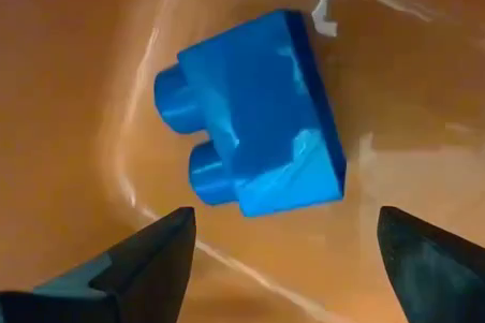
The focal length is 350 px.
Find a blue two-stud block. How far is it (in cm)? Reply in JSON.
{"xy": [256, 107], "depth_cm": 11.9}
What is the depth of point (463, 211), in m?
0.149
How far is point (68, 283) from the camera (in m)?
0.060
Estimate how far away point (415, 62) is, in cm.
12.9
